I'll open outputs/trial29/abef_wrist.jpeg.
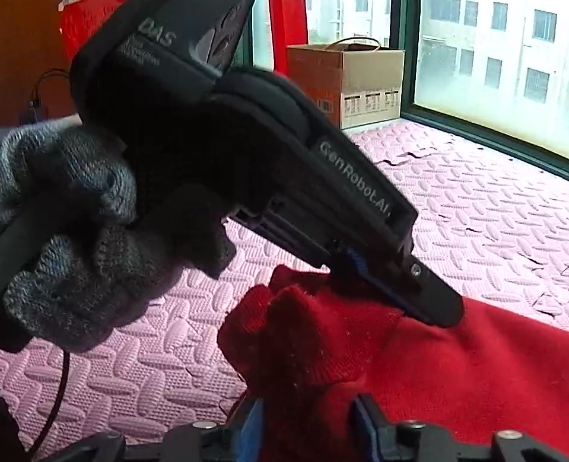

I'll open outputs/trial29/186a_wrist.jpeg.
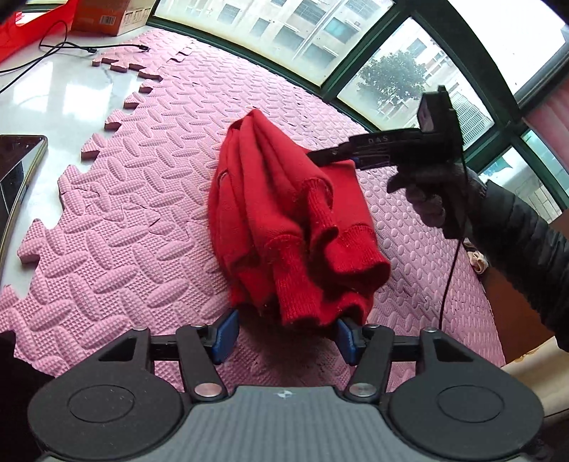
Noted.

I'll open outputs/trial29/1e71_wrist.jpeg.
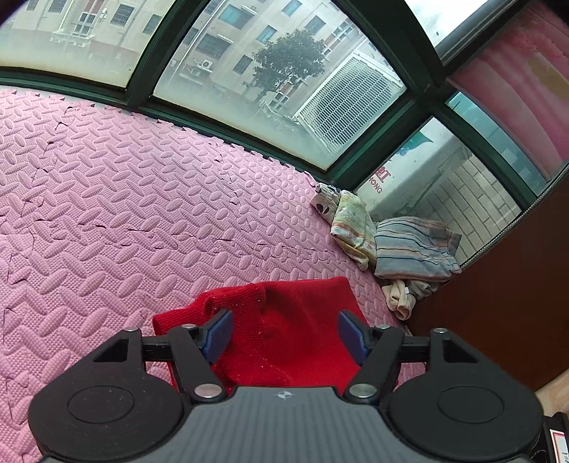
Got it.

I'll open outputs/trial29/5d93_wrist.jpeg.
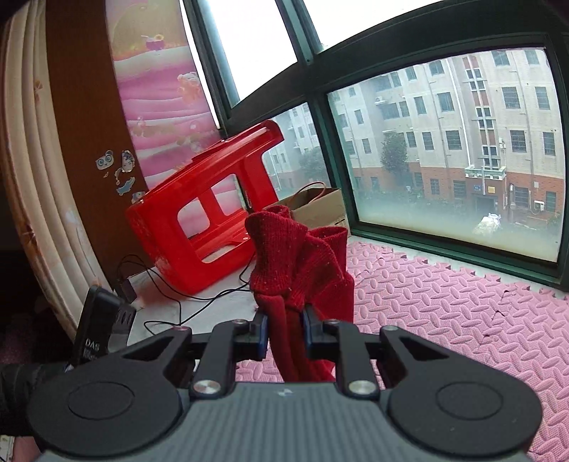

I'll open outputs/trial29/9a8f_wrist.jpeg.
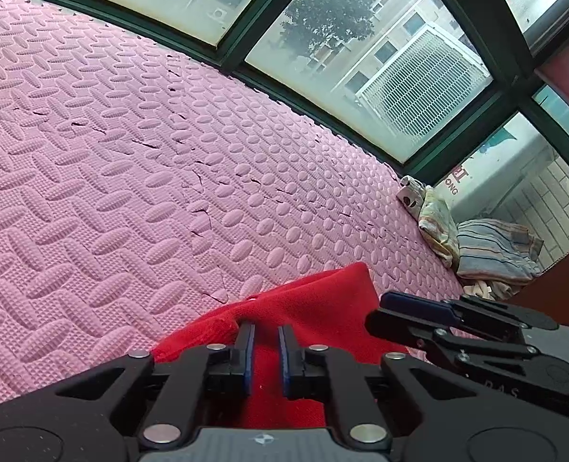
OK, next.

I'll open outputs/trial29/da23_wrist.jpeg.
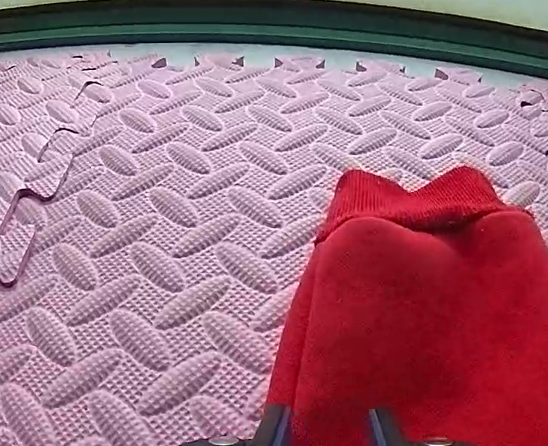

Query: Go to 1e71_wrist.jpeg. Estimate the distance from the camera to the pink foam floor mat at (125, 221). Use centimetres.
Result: 24.8 centimeters
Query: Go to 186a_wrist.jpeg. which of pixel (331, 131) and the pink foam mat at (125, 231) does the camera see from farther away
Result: pixel (331, 131)
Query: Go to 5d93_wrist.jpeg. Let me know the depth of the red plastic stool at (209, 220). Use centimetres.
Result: 100.2 centimeters
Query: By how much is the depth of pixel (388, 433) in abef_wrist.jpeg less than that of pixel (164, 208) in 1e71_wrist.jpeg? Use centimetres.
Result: 20.4 centimeters
